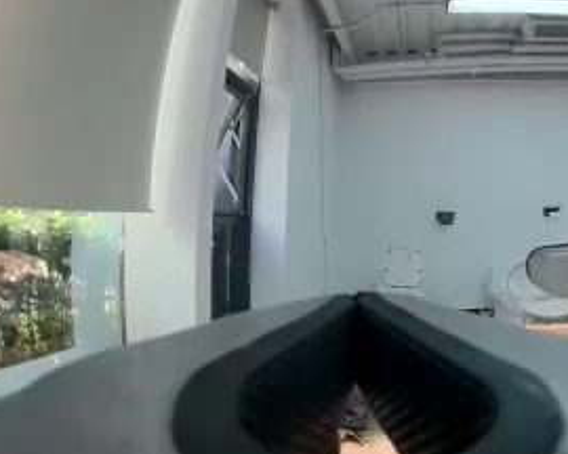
[request] What's the camera's distance to the spot at [179, 148]? I need it in metres. No need to be exact.
[reply] Roughly 1.2 metres from the viewpoint.
[request] closer to camera: the spot at [379, 270] or the spot at [301, 192]?
[reply] Pretty sure it's the spot at [301, 192].
[request] the spot at [318, 85] further than 1 metre from cam
[reply] Yes
